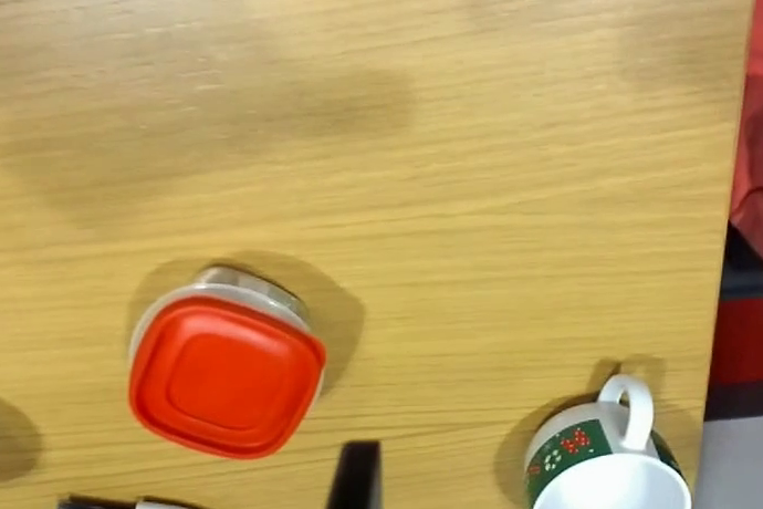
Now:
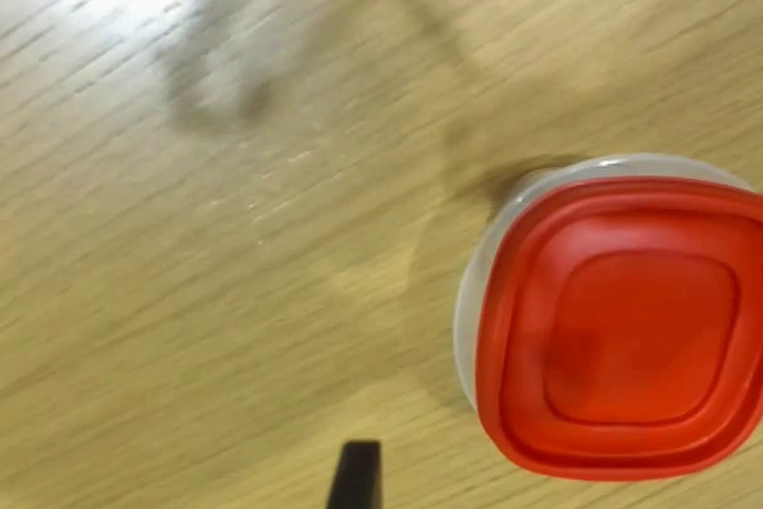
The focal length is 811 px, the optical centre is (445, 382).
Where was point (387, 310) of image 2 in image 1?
[111, 309]
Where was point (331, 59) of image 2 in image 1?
[110, 172]
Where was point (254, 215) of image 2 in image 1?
[42, 233]
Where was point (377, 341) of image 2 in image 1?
[100, 324]
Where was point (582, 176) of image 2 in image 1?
[214, 291]
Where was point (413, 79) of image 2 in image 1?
[156, 197]
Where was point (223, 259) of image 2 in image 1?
[16, 249]
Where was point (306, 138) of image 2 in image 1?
[85, 205]
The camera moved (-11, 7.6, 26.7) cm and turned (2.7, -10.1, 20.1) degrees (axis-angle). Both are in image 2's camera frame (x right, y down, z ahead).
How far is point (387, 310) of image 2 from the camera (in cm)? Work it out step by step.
Same point in image 1: (111, 309)
Lens distortion: small
With the camera's turn undone = (111, 309) rotated by (-2.7, 10.1, -20.1) degrees = (268, 438)
Disparity in y = 438 − 310 = 128 px
Pixels from centre = 438 − 382 = 56 px
Depth = (focal length × move down − pixels from centre × move ahead) ÷ disparity = (811 × 7.6 − 56 × 26.7) ÷ 128 = (6163.6 − 1495.2) ÷ 128 = 4668.4 ÷ 128 = 36.5 cm
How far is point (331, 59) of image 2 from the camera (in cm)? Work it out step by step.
Same point in image 1: (110, 172)
Lens distortion: small
With the camera's turn undone = (110, 172) rotated by (-2.7, 10.1, -20.1) degrees = (226, 318)
Disparity in y = 318 − 59 = 259 px
Pixels from centre = 318 − 382 = -64 px
Depth = (focal length × move down − pixels from centre × move ahead) ÷ disparity = (811 × 7.6 − (-64) × 26.7) ÷ 259 = (6163.6 − (-1708.8)) ÷ 259 = 7872.4 ÷ 259 = 30.4 cm
